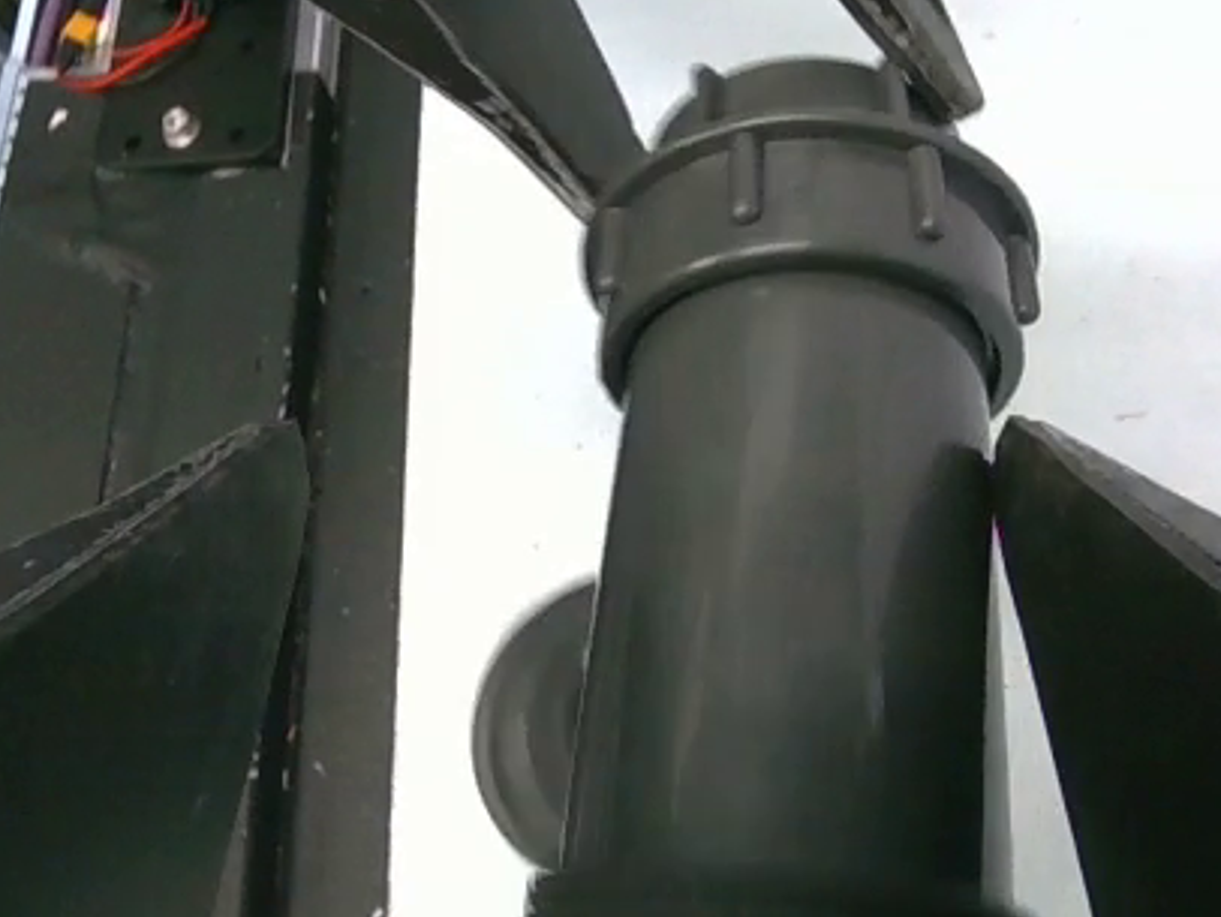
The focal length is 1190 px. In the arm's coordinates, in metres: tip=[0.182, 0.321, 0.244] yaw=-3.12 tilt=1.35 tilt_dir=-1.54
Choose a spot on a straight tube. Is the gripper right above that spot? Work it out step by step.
Straight tube: at (795, 608)
Spot straight below the gripper: (634, 429)
Error right in the picture ≈ 0.018 m
Error up in the picture ≈ -0.024 m
Picture right, in the arm's axes = (cos(yaw), sin(yaw)) = (cos(-3.12), sin(-3.12)) = (-1.000, -0.022)
Picture up, in the arm's axes = (-sin(yaw), cos(yaw)) = (0.022, -1.000)
Move = error right × picture right + error up × picture up = 0.018 × (-1.000, -0.022) + (-0.024) × (0.022, -1.000) = (-0.019, 0.024) m
New position = tip + move = (0.182, 0.321) + (-0.019, 0.024) = (0.163, 0.345) m
Length of the move = √((-0.019)² + 0.024²) = 0.031 m
Lined up (within 0.02 m)? 0.031 ≥ 0.02, so no
